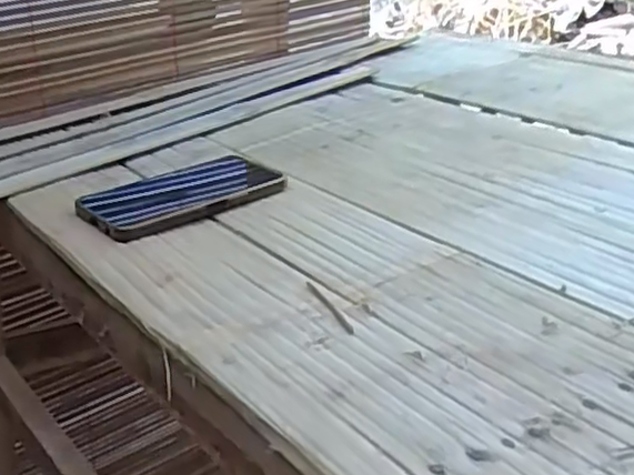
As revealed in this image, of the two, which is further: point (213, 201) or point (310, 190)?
point (310, 190)

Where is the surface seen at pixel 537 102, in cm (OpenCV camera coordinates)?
(22.9, -14.5, 82.0)

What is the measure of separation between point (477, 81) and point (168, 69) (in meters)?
0.374

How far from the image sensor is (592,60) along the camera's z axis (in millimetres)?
967

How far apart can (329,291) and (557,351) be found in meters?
0.132

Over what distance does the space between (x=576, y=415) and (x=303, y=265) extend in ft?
0.637

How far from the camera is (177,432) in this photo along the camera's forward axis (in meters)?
1.116

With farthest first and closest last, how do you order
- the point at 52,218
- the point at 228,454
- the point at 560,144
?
the point at 560,144, the point at 52,218, the point at 228,454

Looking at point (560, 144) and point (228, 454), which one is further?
point (560, 144)

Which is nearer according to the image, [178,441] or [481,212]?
[481,212]

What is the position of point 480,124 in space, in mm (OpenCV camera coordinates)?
(159, -114, 761)

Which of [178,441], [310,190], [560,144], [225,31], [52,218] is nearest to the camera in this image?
[52,218]

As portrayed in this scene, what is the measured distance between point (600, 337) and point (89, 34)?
24.97 inches

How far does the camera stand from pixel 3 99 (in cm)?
76.9

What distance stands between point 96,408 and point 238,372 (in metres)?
0.720

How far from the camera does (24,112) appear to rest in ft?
2.565

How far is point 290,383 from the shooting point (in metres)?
0.382

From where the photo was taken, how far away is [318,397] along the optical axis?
1.220 feet

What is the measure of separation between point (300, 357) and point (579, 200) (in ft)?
0.981

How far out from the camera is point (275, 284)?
479 mm

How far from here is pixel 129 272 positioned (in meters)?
0.484

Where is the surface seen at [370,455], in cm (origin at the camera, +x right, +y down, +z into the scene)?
(2.2, 9.7, 33.9)

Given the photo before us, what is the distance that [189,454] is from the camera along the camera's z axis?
1159 mm
